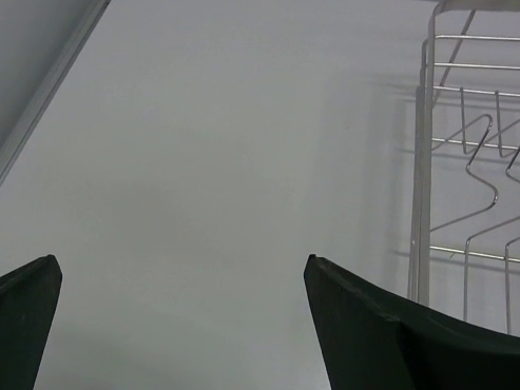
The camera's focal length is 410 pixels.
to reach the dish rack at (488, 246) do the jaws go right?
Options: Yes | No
Yes
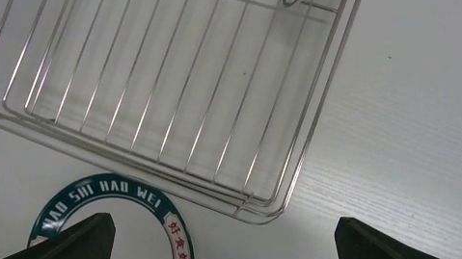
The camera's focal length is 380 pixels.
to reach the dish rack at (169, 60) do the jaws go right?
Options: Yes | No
No
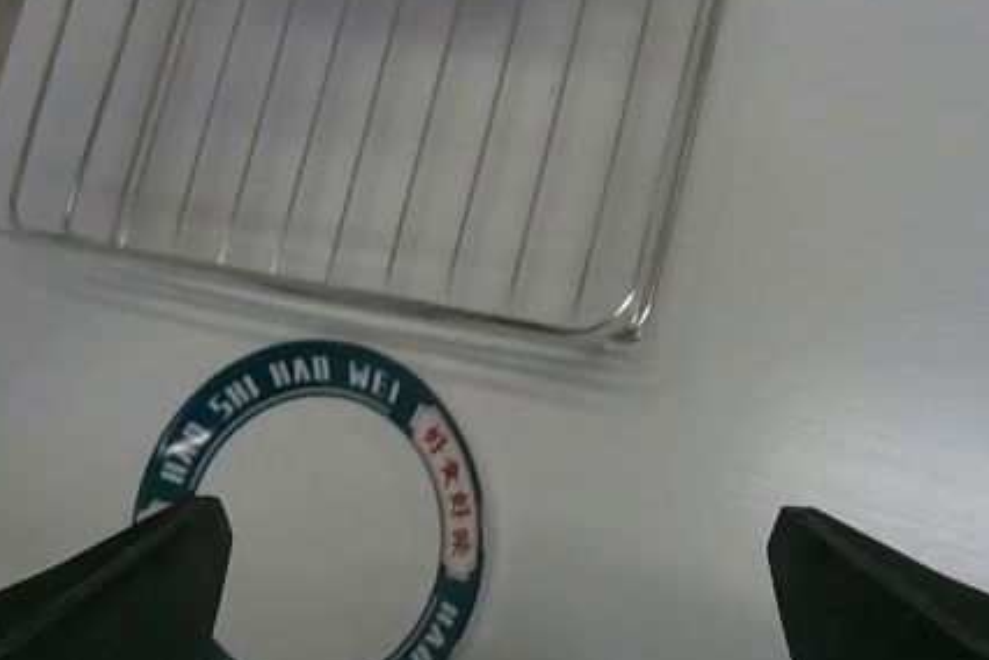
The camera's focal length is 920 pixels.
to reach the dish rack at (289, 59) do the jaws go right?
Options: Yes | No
No
